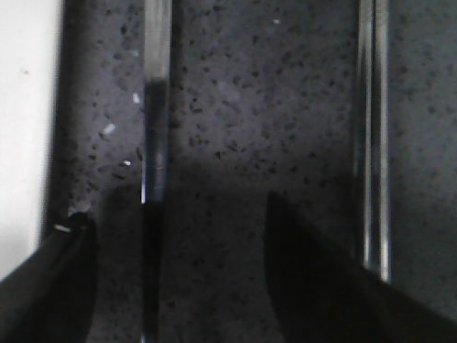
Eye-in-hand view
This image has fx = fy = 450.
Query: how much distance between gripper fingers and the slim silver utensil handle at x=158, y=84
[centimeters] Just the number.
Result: 4.7
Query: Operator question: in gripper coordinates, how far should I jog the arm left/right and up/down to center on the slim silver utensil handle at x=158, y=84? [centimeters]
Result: 0.8 left, 3.3 up
